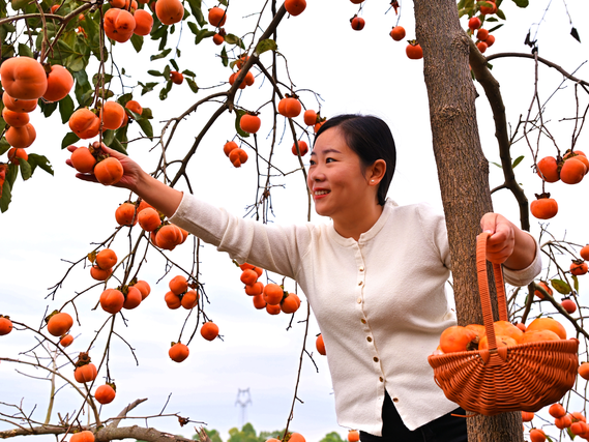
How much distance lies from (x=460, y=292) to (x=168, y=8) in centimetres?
105

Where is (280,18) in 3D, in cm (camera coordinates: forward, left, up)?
(195, 5, 69)

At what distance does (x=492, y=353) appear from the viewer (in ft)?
3.05

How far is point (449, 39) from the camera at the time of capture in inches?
57.3

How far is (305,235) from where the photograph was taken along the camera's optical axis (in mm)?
1653

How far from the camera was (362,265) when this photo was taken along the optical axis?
1502 mm

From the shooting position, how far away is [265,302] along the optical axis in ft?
6.54

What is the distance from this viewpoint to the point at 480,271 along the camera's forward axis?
102 cm

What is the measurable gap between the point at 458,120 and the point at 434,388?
0.63 m

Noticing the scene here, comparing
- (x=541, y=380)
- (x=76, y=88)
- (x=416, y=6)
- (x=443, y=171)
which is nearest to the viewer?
(x=541, y=380)

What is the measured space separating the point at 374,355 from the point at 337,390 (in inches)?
6.5

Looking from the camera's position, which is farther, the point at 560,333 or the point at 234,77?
the point at 234,77

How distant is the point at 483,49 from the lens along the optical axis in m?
3.10

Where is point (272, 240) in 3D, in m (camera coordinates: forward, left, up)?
(1.59, 0.06, -0.06)

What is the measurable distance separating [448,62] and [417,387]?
0.79 m

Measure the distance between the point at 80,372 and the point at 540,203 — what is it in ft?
4.83

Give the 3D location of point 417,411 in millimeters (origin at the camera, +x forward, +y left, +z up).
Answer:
(1338, -286, -444)

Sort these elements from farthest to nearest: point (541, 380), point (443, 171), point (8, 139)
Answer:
point (443, 171) > point (8, 139) > point (541, 380)

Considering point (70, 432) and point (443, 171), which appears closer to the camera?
point (443, 171)

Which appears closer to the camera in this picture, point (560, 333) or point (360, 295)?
point (560, 333)

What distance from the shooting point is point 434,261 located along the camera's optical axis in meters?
1.42

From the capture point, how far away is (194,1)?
85.2 inches

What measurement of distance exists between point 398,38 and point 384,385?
190 centimetres
